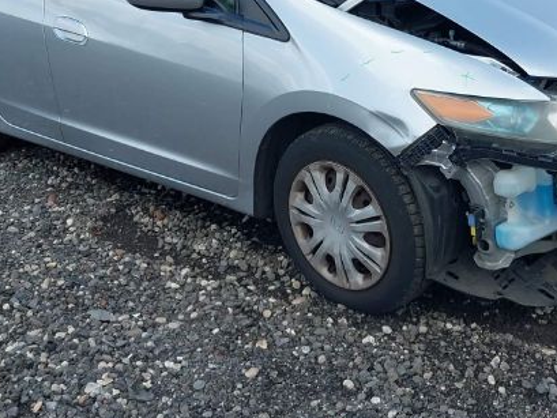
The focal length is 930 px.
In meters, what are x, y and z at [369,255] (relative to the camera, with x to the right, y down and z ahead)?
(0.33, 0.17, 3.38)

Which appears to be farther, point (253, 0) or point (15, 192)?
point (15, 192)

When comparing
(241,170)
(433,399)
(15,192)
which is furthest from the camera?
(15,192)

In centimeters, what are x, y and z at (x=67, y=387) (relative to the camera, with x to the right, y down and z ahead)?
(-73, 62, 333)

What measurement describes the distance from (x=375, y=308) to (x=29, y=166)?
2.65 meters

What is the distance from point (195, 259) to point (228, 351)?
0.75 m

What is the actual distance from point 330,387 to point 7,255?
1.85 meters

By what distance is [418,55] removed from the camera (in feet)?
10.2

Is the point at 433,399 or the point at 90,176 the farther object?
the point at 90,176

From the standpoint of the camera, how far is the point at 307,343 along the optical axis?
11.3 feet

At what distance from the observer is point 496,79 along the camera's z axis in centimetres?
301

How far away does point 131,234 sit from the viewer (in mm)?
4402

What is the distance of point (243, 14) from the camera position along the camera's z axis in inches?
139

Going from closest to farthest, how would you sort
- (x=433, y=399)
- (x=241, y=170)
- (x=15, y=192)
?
(x=433, y=399), (x=241, y=170), (x=15, y=192)

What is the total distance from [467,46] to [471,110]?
33cm

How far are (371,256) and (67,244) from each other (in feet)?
5.42

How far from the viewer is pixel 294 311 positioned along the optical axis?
364cm

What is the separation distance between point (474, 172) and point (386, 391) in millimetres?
790

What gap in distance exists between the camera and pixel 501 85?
300cm

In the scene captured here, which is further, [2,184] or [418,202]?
[2,184]

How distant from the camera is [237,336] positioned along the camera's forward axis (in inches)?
139

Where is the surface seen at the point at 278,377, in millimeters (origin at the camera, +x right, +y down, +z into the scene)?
(2, 581, 3277)

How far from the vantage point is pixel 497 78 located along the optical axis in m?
3.02
